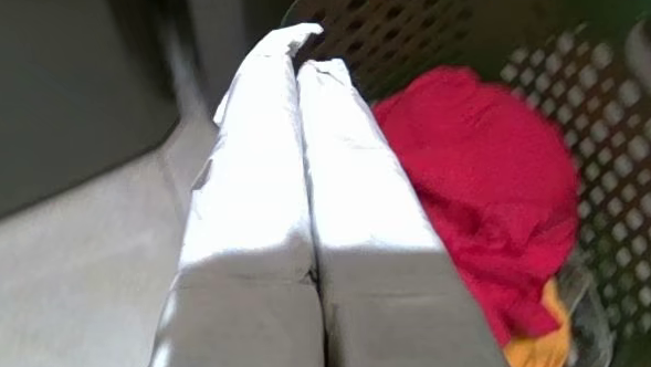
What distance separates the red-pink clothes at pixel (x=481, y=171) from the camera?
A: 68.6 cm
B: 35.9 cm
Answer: A: 68.6 cm
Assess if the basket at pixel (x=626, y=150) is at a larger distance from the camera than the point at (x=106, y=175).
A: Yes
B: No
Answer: B: No
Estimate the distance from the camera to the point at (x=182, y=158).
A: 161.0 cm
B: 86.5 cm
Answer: B: 86.5 cm
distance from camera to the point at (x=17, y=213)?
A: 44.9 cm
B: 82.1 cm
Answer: B: 82.1 cm
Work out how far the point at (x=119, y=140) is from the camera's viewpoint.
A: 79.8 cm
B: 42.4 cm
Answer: A: 79.8 cm
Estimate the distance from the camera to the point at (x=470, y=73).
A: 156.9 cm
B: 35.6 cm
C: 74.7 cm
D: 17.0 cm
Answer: C: 74.7 cm
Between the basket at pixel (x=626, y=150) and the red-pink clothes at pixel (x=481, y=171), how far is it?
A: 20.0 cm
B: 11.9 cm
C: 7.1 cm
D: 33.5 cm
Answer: B: 11.9 cm
